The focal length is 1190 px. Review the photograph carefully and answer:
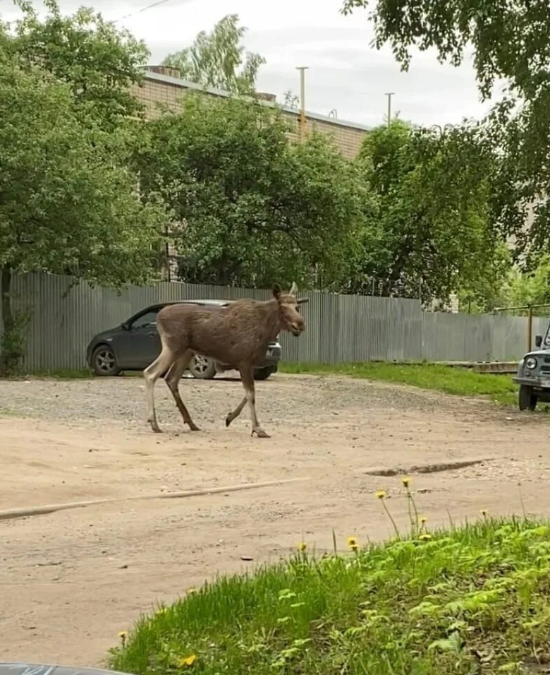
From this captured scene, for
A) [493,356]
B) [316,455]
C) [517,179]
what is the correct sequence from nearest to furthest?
[316,455]
[517,179]
[493,356]

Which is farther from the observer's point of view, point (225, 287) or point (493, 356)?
point (493, 356)

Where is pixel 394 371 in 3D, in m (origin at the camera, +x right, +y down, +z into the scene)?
(3.44, 0.96, 34.27)

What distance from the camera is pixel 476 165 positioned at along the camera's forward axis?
78.1 feet

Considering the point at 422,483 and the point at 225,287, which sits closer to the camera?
the point at 422,483

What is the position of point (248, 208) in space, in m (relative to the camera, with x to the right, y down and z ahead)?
(-0.72, -3.52, 32.64)

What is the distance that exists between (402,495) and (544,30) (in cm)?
1259

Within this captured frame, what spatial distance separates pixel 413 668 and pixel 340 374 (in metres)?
28.8

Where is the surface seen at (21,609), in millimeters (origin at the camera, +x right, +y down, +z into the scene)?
(-1439, 1543, 6763)

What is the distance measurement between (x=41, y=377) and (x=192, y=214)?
813 centimetres

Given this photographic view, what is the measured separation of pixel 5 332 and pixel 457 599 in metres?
23.6

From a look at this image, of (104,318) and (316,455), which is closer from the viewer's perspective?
(316,455)

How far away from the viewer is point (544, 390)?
951 inches

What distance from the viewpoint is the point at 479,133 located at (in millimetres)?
23805

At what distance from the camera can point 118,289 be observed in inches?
1130

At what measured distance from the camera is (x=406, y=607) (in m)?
5.19

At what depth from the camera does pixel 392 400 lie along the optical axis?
25.3m

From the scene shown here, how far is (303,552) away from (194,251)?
27.1 metres

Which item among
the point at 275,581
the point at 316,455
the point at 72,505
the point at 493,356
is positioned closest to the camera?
the point at 275,581

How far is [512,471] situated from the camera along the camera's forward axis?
13398mm

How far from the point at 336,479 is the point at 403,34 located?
12646mm

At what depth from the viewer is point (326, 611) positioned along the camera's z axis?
17.6 ft

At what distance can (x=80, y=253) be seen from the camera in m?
26.4
